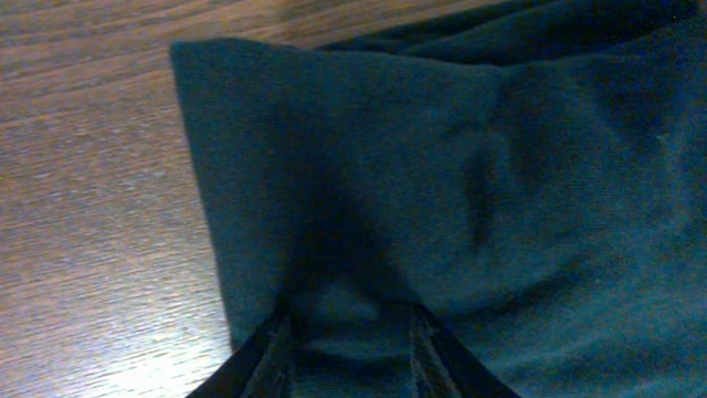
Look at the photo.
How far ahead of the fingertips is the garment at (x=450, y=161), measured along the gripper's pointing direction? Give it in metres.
~0.031 metres

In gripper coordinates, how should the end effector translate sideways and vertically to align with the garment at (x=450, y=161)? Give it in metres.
0.030 metres to the right / 0.035 metres up

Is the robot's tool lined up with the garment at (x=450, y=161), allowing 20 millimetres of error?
no

